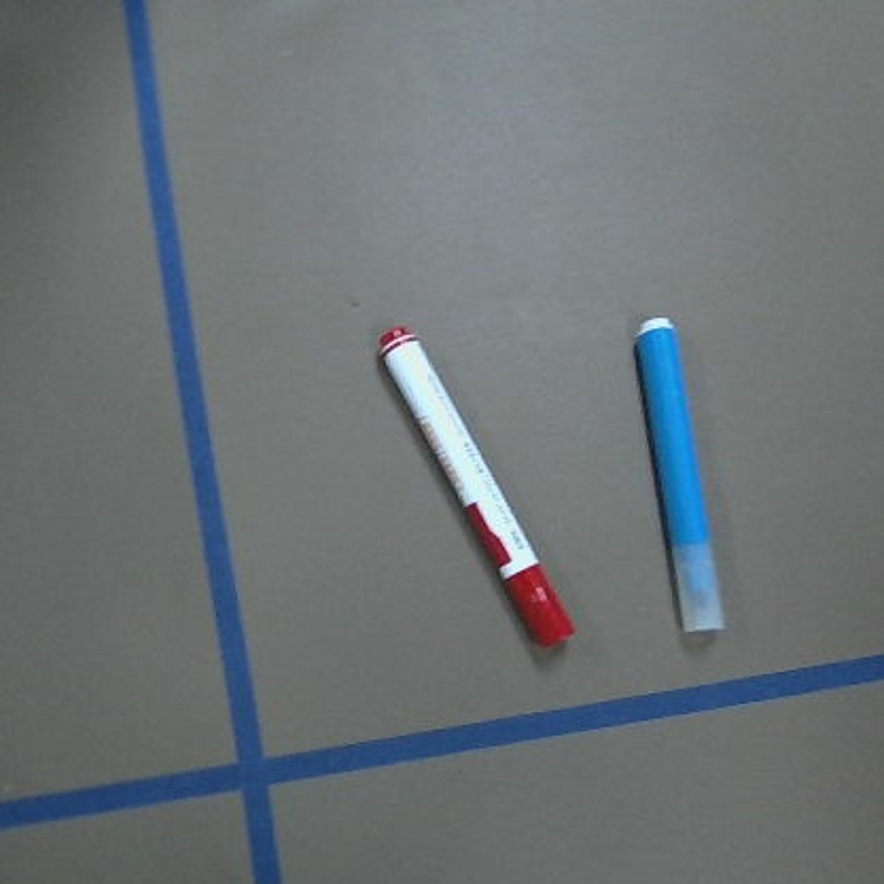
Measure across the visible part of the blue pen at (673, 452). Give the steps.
Physical span ≈ 12.9 cm
Endpoints: (652, 318), (703, 630)
Span in pixels = sqrt((703 - 652)^2 + (630 - 318)^2) = 316 px
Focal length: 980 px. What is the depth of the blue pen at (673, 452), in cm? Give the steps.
Distance from the camera = focal length * physical span / span in pixels = 980 * 12.9 / 316 = 40.0 cm
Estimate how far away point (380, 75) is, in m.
0.444
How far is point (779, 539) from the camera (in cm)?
40.3
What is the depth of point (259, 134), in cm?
43.1
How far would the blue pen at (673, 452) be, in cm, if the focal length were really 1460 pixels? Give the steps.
Distance from the camera = focal length * physical span / span in pixels = 1460 * 12.9 / 316 = 59.6 cm
